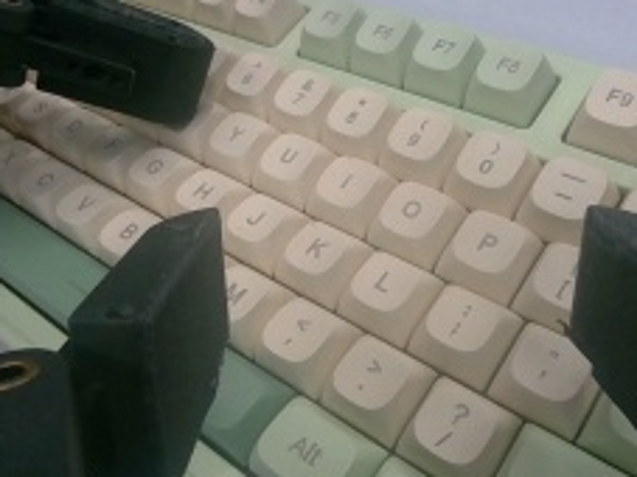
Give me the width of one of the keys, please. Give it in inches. 0.7
